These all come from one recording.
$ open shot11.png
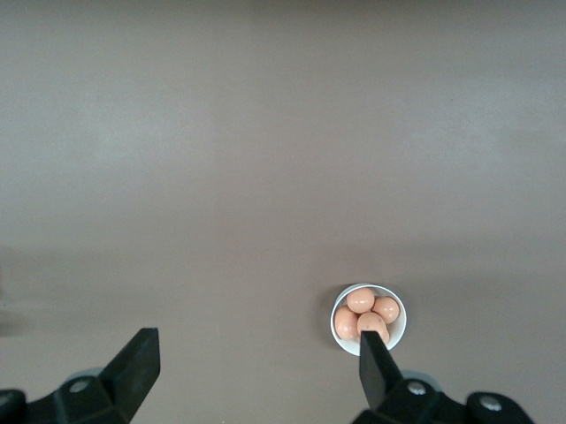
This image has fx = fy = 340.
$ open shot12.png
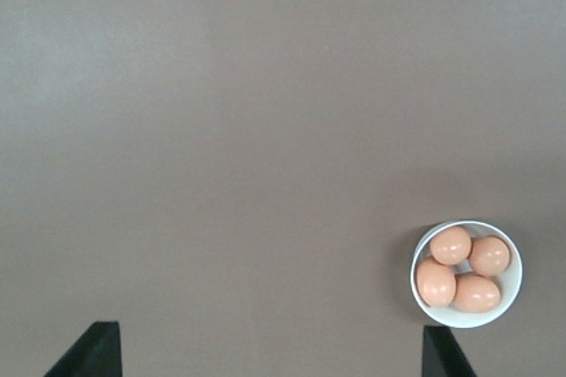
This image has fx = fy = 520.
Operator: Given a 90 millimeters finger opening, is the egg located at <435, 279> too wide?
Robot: no
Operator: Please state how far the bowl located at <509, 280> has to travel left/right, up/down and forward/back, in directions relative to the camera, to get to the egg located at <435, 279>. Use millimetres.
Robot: 83 millimeters to the left, then 4 millimeters up, then 10 millimeters back
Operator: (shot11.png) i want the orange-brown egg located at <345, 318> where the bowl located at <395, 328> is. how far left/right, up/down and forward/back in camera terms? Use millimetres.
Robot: 83 millimeters to the right, then 21 millimeters down, then 10 millimeters forward
